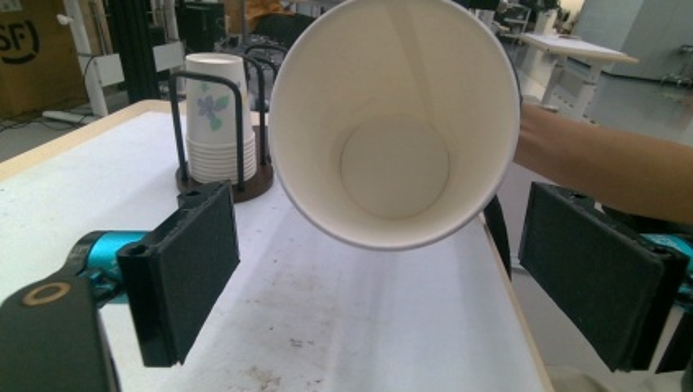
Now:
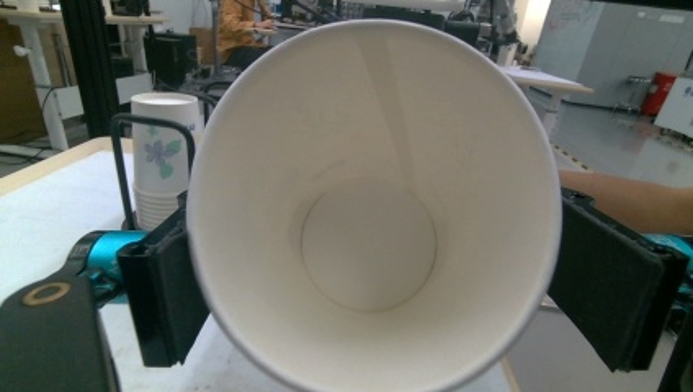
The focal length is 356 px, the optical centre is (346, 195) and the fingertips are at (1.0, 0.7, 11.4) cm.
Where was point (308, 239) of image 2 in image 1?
[346, 161]
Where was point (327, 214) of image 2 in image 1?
[366, 143]
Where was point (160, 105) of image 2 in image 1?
[212, 64]
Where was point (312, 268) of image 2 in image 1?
[349, 184]
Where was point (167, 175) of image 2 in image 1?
[217, 128]
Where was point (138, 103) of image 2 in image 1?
[192, 62]
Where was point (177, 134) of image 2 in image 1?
[226, 90]
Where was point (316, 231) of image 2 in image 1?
[353, 154]
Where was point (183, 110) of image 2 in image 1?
[232, 68]
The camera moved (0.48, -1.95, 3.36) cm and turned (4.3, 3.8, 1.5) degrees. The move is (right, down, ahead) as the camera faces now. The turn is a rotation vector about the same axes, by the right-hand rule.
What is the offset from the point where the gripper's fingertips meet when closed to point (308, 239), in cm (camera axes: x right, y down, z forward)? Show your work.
Match in image 1: (346, 161)
Lens distortion: small
Corrected for the turn = (346, 161) rotated by (-4.3, -3.8, -1.5) degrees = (322, 188)
Disparity in y = 188 - 239 = -51 px
Pixels from centre = 188 - 195 = -7 px
Depth = (focal length × move down - pixels from centre × move ahead) / disparity = (356 × (-1.95) - (-7) × 3.36) / (-51) = (-694.2 - (-23.52)) / (-51) = -670.68 / (-51) = 13.2 cm
Right of the camera = (x - centre x) × depth / focal length = (308 - 346) × 13.2 / 356 = -1.4 cm
Down from the camera = (y - centre y) × depth / focal length = (239 - 195) × 13.2 / 356 = 1.6 cm
From the fingertips = (right, down, depth) - fingertips = (-1.4, 1.6, 13.2) - (1.0, 0.7, 11.4) = (-2.4, 0.9, 1.8) cm
If I closed now, would that point be between the fingertips? maybe
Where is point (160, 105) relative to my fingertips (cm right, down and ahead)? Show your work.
Match in image 1: (212, 64)
Lens distortion: small
Corrected for the turn = (212, 64) rotated by (-4.3, -3.8, -1.5) degrees = (185, 94)
Disparity in x = 185 - 160 = 25 px
Pixels from centre = 185 - 346 = -161 px
Depth = (focal length × move right - pixels from centre × move ahead) / disparity = (356 × 0.48 - (-161) × 3.36) / 25 = (170.88 - (-540.96)) / 25 = 711.84 / 25 = 28.5 cm
Right of the camera = (x - centre x) × depth / focal length = (160 - 346) × 28.5 / 356 = -14.9 cm
Down from the camera = (y - centre y) × depth / focal length = (105 - 195) × 28.5 / 356 = -7.2 cm
From the fingertips = (right, down, depth) - fingertips = (-14.9, -7.2, 28.5) - (1.0, 0.7, 11.4) = (-15.9, -7.9, 17.1) cm
If I closed now, would that point be between the fingertips? no
